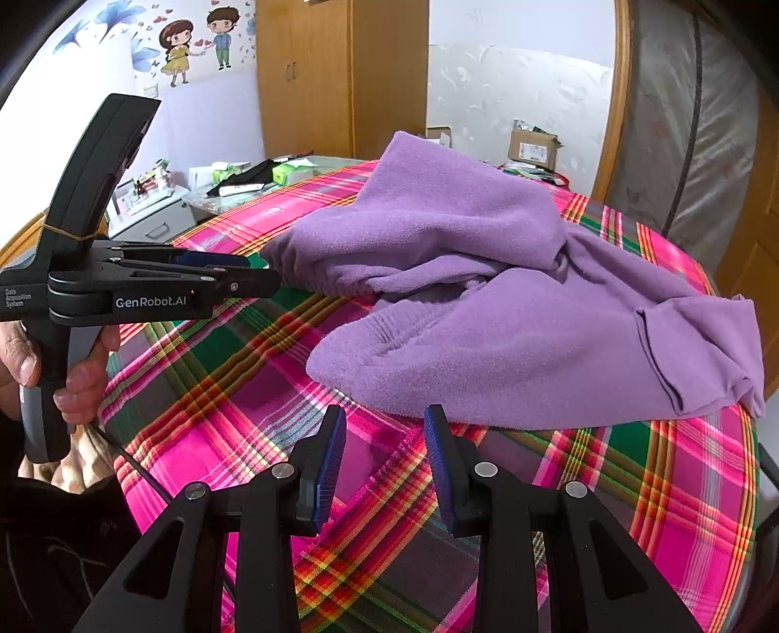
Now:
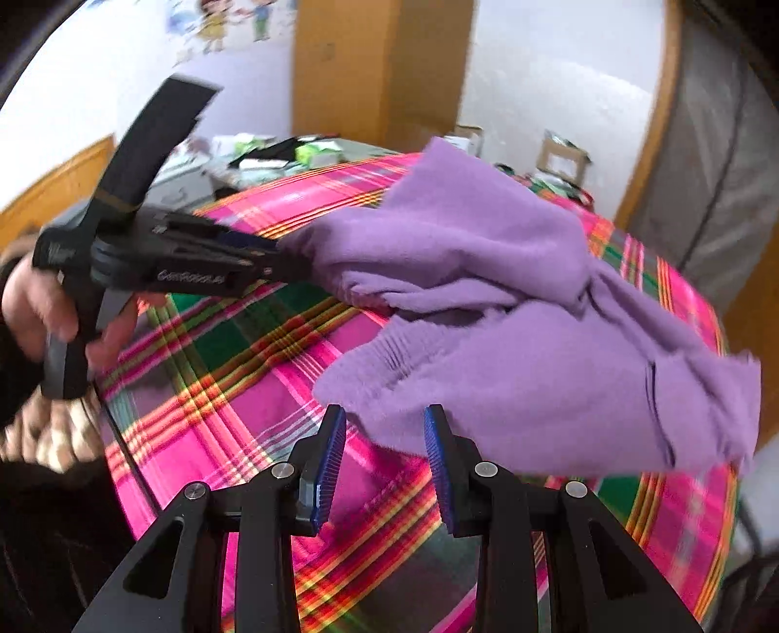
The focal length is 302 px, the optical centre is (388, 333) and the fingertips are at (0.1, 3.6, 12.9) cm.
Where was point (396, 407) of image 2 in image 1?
[388, 371]
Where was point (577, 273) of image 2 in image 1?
[552, 237]
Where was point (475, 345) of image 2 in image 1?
[460, 313]
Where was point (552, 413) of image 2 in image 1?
[545, 367]
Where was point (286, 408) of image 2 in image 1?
[284, 395]
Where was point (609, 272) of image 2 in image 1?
[585, 234]
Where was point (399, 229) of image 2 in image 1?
[373, 218]
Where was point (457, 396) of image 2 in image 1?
[447, 357]
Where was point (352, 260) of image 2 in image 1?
[332, 254]
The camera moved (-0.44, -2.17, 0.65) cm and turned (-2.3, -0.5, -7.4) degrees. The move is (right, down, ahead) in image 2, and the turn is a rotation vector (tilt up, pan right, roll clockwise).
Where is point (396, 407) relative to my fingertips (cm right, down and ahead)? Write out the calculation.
Match in image 1: (388, 371)
Lens distortion: small
Corrected for the turn = (388, 371) rotated by (2.3, 0.5, 7.4) degrees = (387, 359)
Shift in y = 359 - 407 = -48 px
Pixels from centre = 359 - 333 = 26 px
Depth = (focal length × move down - pixels from centre × move ahead) / shift = (302 × (-2.17) - 26 × 0.65) / (-48) = (-655.34 - 16.9) / (-48) = -672.24 / (-48) = 14.0 cm
Right of the camera = (x - centre x) × depth / focal length = (396 - 388) × 14.0 / 302 = 0.4 cm
Down from the camera = (y - centre y) × depth / focal length = (407 - 333) × 14.0 / 302 = 3.4 cm
Offset = (right, down, depth) - fingertips = (0.4, 3.4, 14.0) - (0.1, 3.6, 12.9) = (0.3, -0.2, 1.1) cm
Would the fingertips close on that exact spot? maybe
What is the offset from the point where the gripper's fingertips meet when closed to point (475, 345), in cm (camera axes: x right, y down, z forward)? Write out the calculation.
Match in image 1: (460, 313)
Lens distortion: small
Corrected for the turn = (460, 313) rotated by (2.3, 0.5, 7.4) degrees = (466, 310)
Shift in y = 310 - 345 = -35 px
Pixels from centre = 310 - 333 = -23 px
Depth = (focal length × move down - pixels from centre × move ahead) / shift = (302 × (-2.17) - (-23) × 0.65) / (-35) = (-655.34 - (-14.95)) / (-35) = -640.39 / (-35) = 18.3 cm
Right of the camera ≈ 5.5 cm
Down from the camera ≈ 0.7 cm
Offset = (right, down, depth) - fingertips = (5.5, 0.7, 18.3) - (0.1, 3.6, 12.9) = (5.4, -2.9, 5.4) cm
Would the fingertips close on that exact spot? no
